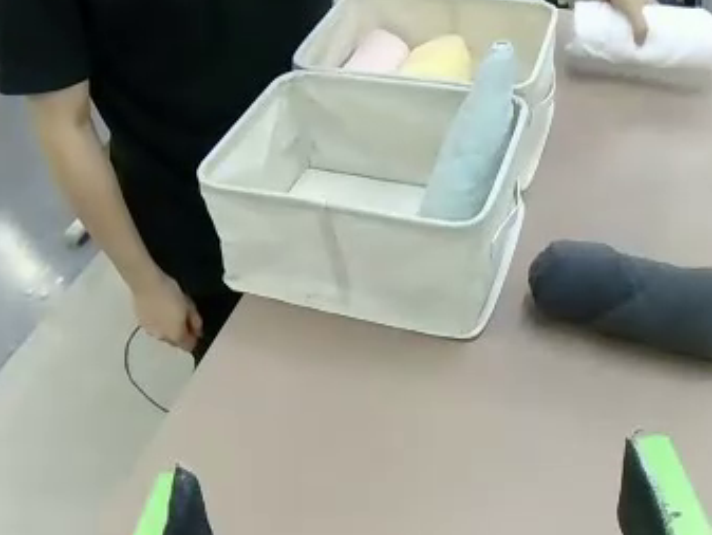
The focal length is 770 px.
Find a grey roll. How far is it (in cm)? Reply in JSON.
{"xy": [681, 309], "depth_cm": 62.9}
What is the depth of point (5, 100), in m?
3.027
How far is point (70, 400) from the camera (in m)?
1.824
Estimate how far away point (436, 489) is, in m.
0.601
